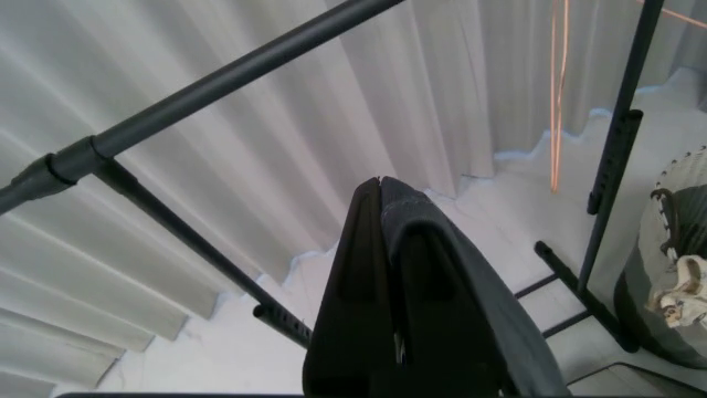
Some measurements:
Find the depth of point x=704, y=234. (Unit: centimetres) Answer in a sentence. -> The distance between the lens and point x=704, y=234 is 100.1 centimetres.
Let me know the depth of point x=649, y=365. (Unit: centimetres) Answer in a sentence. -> Seen from the camera, point x=649, y=365 lies at a depth of 97.7 centimetres.
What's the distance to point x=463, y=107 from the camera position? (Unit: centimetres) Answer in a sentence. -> The camera is separated from point x=463, y=107 by 125.9 centimetres.
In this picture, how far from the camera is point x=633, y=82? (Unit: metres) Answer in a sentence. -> The range from the camera to point x=633, y=82 is 0.560 metres.
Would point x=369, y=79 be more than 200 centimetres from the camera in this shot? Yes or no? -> No
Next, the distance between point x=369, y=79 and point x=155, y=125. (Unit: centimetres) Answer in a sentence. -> A straight line from point x=369, y=79 to point x=155, y=125 would be 86.3 centimetres long.
